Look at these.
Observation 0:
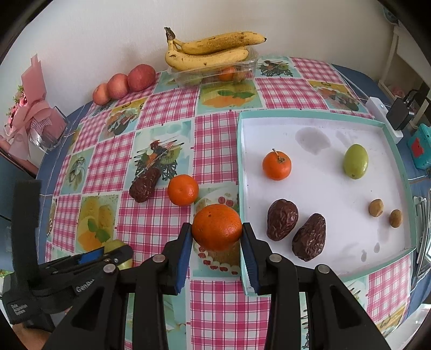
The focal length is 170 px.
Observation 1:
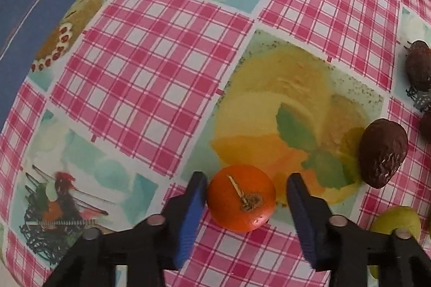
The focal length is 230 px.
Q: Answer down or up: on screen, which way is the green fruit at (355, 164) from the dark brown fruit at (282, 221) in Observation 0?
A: up
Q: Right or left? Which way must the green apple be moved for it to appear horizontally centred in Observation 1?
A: left
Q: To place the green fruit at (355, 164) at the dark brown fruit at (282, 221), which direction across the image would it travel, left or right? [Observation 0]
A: left
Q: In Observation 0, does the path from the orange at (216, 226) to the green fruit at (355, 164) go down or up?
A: up
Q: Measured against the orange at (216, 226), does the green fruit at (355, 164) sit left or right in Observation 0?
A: right
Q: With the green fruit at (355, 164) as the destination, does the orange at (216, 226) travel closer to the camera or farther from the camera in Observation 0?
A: farther
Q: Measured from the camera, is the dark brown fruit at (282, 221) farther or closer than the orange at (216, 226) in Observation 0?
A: farther
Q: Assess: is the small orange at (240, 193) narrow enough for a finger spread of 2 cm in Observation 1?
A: No.
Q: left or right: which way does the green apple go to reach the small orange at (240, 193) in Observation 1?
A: left
